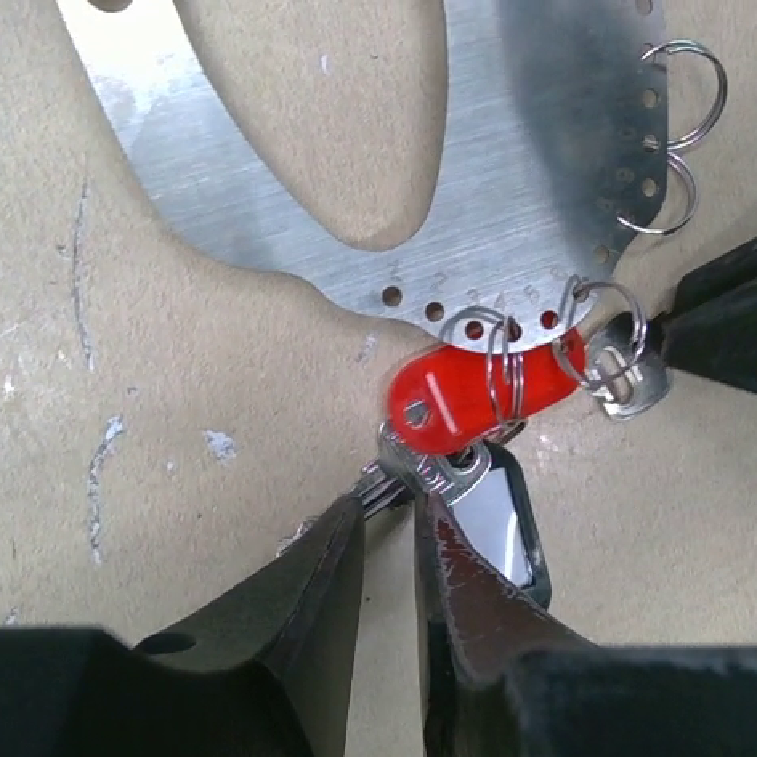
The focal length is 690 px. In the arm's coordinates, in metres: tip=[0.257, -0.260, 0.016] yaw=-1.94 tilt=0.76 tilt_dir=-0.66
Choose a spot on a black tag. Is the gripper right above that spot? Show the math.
Black tag: pixel (509, 522)
Going straight down, the gripper lands at: (385, 502)
Gap right in the image ≈ 0.029 m
Gap up in the image ≈ -0.007 m
Image right, in the arm's axes = (cos(yaw), sin(yaw)) = (cos(-1.94), sin(-1.94)) = (-0.361, -0.933)
Image up, in the arm's axes = (-sin(yaw), cos(yaw)) = (0.933, -0.361)
Move = gap right * image right + gap up * image up = 0.029 * (-0.361, -0.933) + (-0.007) * (0.933, -0.361) = (-0.017, -0.025) m
Goal = tip + move = (0.257, -0.260) + (-0.017, -0.025) = (0.240, -0.285) m
Length of the move = sqrt((-0.017)^2 + (-0.025)^2) = 0.030 m
Lined up (within 0.02 m)? 0.030 >= 0.02, so no
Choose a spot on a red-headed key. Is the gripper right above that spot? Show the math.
Red-headed key: pixel (457, 396)
Going straight down, the gripper lands at: (385, 502)
Gap right in the image ≈ 0.016 m
Gap up in the image ≈ 0.023 m
Image right, in the arm's axes = (cos(yaw), sin(yaw)) = (cos(-1.94), sin(-1.94)) = (-0.361, -0.933)
Image up, in the arm's axes = (-sin(yaw), cos(yaw)) = (0.933, -0.361)
Move = gap right * image right + gap up * image up = 0.016 * (-0.361, -0.933) + 0.023 * (0.933, -0.361) = (0.016, -0.023) m
Goal = tip + move = (0.257, -0.260) + (0.016, -0.023) = (0.273, -0.283) m
Length of the move = sqrt(0.016^2 + (-0.023)^2) = 0.028 m
Lined up (within 0.02 m)? 0.028 >= 0.02, so no
